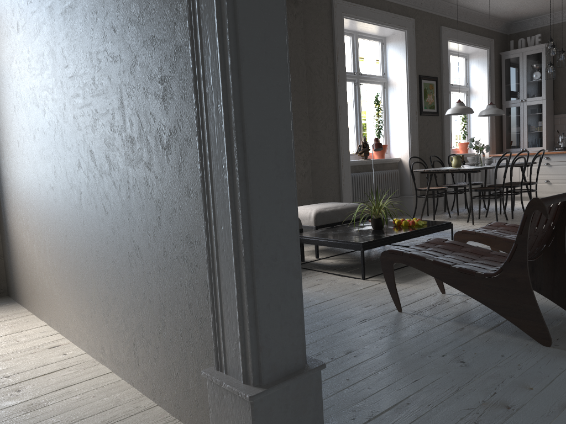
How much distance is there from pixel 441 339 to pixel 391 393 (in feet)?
2.11

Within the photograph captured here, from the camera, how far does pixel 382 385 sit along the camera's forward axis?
2037 mm

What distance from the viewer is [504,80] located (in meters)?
9.23

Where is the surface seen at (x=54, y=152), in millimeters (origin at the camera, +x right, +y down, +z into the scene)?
(-1328, -319, 2604)

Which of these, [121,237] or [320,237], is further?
[320,237]

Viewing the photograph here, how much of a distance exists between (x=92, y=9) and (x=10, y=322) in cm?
223

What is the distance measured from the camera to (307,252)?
5.08m

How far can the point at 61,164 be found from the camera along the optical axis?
2.55 metres

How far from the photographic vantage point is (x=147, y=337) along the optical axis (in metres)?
1.98

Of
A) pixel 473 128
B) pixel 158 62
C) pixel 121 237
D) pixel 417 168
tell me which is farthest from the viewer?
pixel 473 128

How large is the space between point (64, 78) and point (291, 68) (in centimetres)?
351

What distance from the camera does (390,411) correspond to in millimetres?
1834

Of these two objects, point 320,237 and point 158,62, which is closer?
point 158,62

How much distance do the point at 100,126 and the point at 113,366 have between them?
3.67 ft

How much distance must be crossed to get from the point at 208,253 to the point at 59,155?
1500 millimetres

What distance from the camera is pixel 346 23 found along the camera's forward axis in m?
6.65

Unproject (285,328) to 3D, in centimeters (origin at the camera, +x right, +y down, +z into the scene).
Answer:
(-6, 35, 147)

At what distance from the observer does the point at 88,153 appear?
2.24 metres

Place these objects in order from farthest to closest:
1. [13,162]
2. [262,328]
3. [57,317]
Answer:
[13,162]
[57,317]
[262,328]

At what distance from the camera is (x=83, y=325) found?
2.58 m

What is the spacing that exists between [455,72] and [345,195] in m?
10.9

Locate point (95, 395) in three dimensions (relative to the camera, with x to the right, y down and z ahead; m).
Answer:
(-0.89, 0.78, 2.10)

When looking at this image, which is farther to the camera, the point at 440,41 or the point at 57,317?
the point at 440,41
